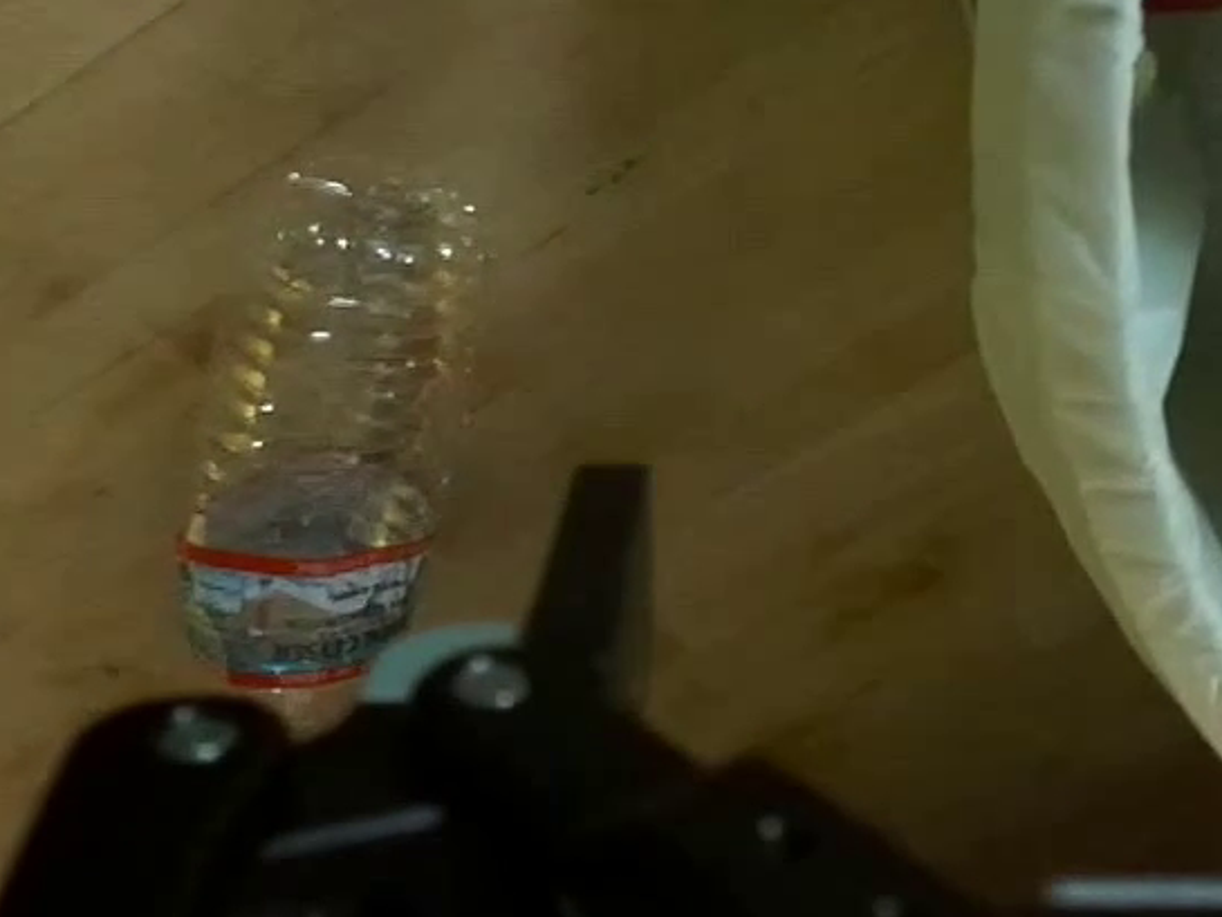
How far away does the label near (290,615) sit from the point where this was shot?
About 500mm.
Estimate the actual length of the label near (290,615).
About 66mm.
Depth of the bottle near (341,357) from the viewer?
About 473mm.
